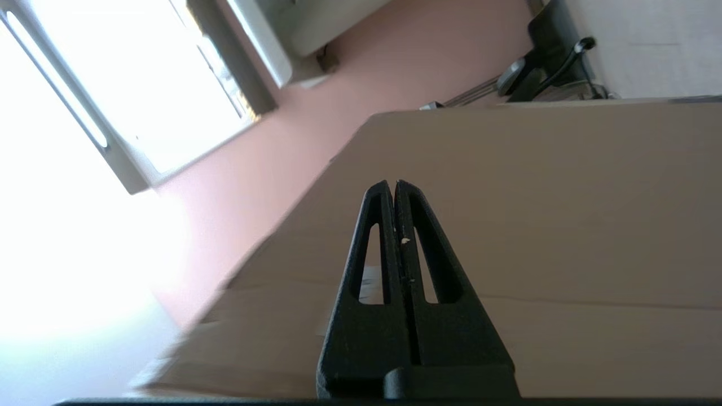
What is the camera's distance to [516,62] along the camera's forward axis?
4.047ft

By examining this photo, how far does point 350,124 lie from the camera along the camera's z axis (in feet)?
4.974

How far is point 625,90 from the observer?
80.8 centimetres
